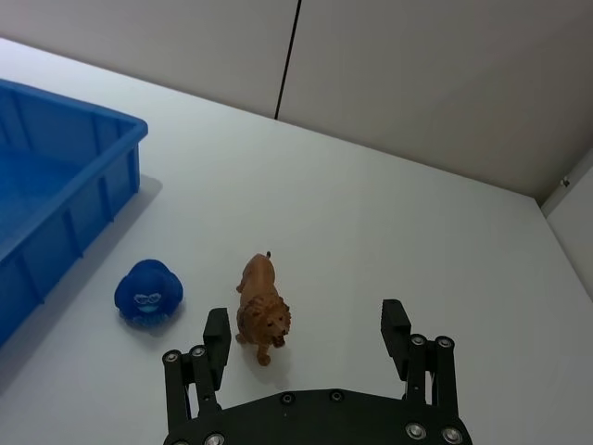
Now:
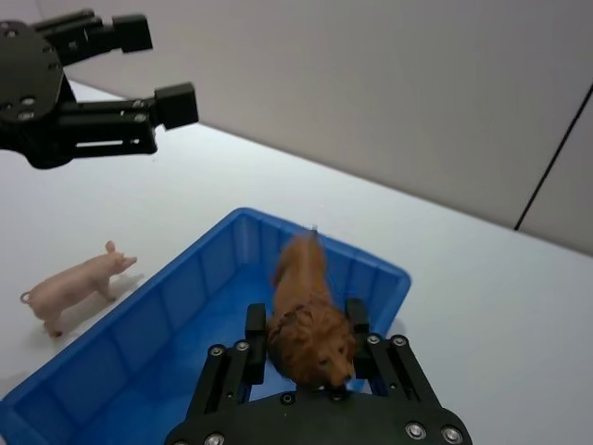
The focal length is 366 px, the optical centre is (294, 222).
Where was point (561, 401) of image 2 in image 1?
[281, 218]
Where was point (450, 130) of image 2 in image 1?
[208, 25]
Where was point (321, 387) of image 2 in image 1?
on the gripper
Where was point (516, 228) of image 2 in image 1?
[275, 118]
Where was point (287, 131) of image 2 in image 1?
[52, 29]
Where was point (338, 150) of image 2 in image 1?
[112, 51]
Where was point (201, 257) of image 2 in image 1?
out of view
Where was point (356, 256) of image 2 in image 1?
[97, 111]
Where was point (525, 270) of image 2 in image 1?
[275, 143]
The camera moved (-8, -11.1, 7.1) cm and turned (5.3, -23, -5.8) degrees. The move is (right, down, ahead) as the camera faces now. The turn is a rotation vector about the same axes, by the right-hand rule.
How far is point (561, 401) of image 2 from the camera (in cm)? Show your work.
In image 1: (281, 218)
Lens distortion: small
Corrected for the turn = (281, 218) rotated by (-5.3, 23, 5.8) degrees = (433, 260)
Disparity in y = 260 - 401 = -141 px
Pixels from centre = 260 - 222 = 38 px
Depth = (focal length * move down - pixels from centre * move ahead) / disparity = (366 * (-11.1) - 38 * 7.1) / (-141) = (-4062.6 - 269.8) / (-141) = -4332.4 / (-141) = 30.7 cm
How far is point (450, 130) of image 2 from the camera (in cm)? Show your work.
In image 1: (208, 25)
Lens distortion: small
Corrected for the turn = (208, 25) rotated by (-5.3, 23, 5.8) degrees = (375, 67)
Disparity in x = 375 - 450 = -75 px
Pixels from centre = 375 - 294 = 81 px
Depth = (focal length * move right - pixels from centre * move ahead) / disparity = (366 * (-8) - 81 * 7.1) / (-75) = (-2928 - 575.1) / (-75) = -3503.1 / (-75) = 46.7 cm
